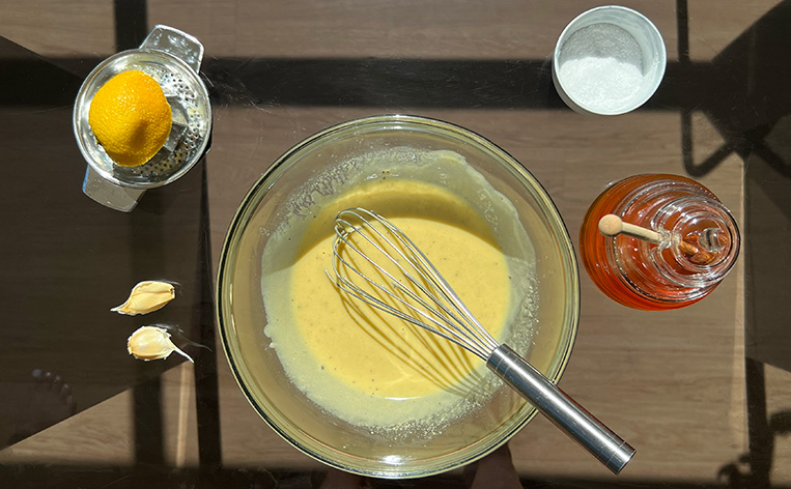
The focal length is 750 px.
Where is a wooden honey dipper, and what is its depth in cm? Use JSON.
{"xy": [651, 236], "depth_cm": 47.0}
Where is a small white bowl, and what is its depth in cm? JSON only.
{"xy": [609, 61], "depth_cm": 55.3}
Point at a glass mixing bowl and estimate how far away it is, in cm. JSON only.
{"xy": [254, 320], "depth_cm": 55.3}
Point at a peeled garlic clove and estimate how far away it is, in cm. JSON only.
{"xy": [152, 344], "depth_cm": 56.2}
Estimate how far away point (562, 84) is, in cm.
54.5
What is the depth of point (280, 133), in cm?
56.5
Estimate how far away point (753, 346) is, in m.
0.57
